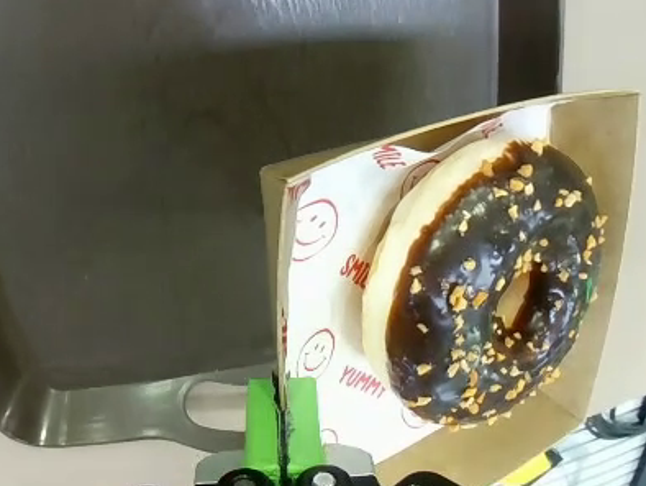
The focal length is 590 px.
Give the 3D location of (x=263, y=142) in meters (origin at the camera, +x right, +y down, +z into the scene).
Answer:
(-0.025, -0.043, 0.249)

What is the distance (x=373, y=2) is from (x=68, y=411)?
25.1 centimetres

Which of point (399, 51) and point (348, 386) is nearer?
point (348, 386)

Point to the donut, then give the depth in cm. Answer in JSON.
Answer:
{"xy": [492, 278], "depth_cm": 15.8}

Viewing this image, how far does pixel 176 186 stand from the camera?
0.821 feet

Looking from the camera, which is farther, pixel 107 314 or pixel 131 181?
pixel 107 314

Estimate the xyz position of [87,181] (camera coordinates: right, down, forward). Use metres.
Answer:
(-0.101, -0.026, 0.241)

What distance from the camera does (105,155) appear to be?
237 mm

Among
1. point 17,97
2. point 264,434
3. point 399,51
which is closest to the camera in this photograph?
point 264,434

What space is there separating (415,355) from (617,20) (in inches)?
8.40

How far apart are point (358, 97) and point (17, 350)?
208 mm

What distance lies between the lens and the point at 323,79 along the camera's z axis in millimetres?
241

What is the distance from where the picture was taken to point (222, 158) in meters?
0.249

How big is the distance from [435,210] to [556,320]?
6.0 cm

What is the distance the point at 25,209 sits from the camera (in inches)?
9.45

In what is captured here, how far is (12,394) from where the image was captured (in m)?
0.271

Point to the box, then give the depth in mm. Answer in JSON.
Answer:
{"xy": [328, 212], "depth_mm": 146}

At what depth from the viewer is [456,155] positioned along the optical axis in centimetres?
15.5

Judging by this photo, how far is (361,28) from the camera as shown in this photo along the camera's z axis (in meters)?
0.234
